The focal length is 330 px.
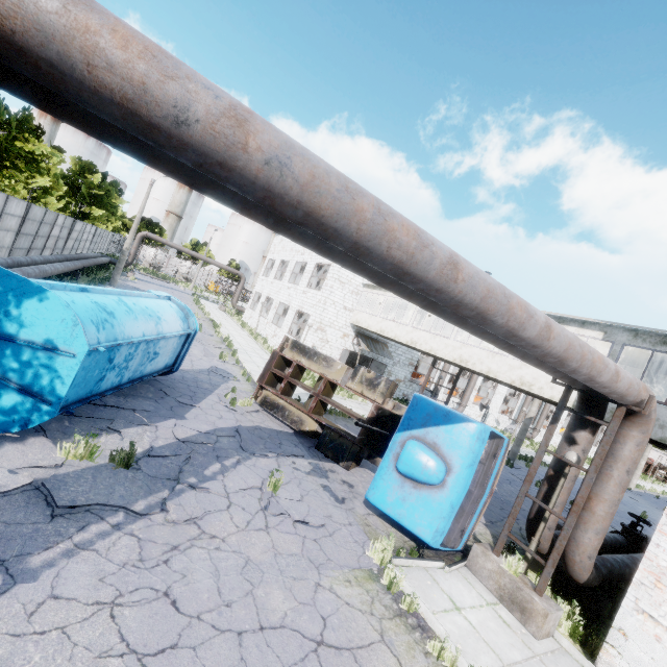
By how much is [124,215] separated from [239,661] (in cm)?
8552

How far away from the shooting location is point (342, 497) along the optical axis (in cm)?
863

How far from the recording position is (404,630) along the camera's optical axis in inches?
211

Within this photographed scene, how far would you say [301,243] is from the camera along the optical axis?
3.82 metres

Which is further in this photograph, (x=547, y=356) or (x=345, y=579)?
(x=345, y=579)

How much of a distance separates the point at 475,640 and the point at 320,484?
439 cm

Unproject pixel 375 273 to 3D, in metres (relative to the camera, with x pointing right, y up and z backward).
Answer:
(0.53, 0.76, -4.21)

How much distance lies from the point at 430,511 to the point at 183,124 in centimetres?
777

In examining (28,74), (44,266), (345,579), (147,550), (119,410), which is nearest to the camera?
(28,74)

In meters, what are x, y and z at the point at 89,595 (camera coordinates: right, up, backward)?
(-2.91, -3.13, -3.98)

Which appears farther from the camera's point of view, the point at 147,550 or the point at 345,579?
the point at 345,579

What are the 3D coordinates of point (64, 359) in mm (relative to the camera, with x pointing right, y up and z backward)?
(-4771, -452, -5906)

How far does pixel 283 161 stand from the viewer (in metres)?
2.53

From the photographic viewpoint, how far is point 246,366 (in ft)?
58.5

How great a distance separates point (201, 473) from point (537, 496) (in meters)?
7.90

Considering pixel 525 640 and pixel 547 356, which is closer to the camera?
pixel 547 356

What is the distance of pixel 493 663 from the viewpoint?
541cm

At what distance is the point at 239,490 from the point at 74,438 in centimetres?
325

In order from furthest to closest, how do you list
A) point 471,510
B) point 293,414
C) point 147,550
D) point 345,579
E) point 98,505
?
point 293,414, point 471,510, point 345,579, point 98,505, point 147,550

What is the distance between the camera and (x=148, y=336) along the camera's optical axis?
8.30 meters

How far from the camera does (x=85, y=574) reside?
4.20 m

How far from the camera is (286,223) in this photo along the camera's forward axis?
3559 millimetres

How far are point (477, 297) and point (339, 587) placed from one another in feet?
17.4
